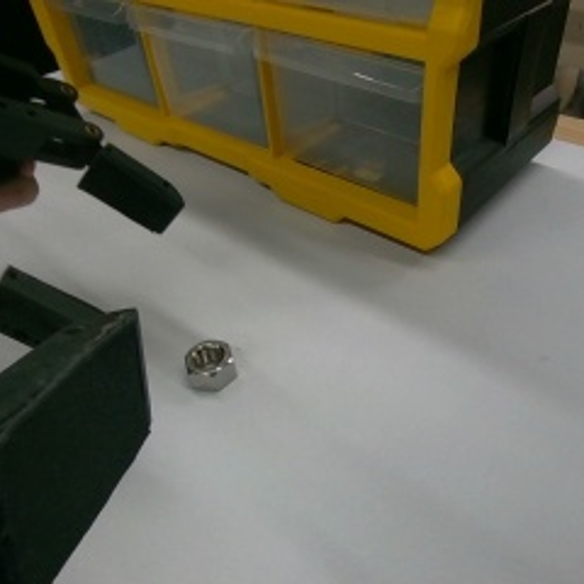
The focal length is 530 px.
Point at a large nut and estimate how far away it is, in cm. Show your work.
Position in the image: (210, 358)
Edge pixels: (211, 341), (211, 390)
Size in the image = 390 − 341 = 49 px
Real size ≈ 2.2 cm
Distance from the camera = focal length × real size / size in the image = 530 × 2.2 / 49 = 23.8 cm
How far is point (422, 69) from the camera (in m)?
0.240
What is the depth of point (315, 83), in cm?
29.6
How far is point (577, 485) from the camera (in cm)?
19.8
